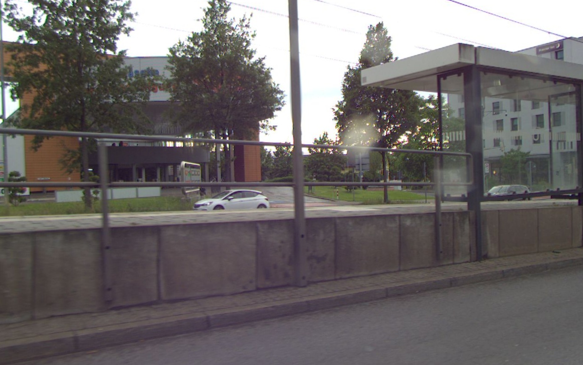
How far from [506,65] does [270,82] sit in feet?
72.9

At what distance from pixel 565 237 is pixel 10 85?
2406cm

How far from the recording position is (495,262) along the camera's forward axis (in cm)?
734

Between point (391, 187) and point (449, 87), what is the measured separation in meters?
40.5

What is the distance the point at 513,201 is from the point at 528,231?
1.02 meters

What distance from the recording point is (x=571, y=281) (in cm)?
666

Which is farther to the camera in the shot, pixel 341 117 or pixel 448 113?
pixel 448 113

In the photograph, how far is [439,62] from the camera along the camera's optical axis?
781cm

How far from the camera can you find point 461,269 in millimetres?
6751

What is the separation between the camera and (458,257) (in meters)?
7.59

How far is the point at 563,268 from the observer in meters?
7.51

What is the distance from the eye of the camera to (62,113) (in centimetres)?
2241

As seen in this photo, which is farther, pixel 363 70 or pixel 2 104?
pixel 2 104

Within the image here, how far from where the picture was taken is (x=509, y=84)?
34.3 ft

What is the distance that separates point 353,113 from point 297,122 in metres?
30.0

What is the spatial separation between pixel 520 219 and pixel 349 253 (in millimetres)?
4079

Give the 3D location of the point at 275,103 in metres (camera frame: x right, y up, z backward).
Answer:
(-1.10, 5.04, -30.37)

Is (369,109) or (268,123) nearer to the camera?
(268,123)

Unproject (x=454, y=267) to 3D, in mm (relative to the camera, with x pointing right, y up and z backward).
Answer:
(2395, -1203, -6914)

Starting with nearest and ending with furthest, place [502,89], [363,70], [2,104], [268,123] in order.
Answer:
[363,70] → [502,89] → [2,104] → [268,123]

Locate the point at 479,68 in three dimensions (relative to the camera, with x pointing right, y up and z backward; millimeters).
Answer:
(3199, 1883, -7977)

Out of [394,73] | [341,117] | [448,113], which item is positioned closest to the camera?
[394,73]

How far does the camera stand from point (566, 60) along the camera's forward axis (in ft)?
30.5
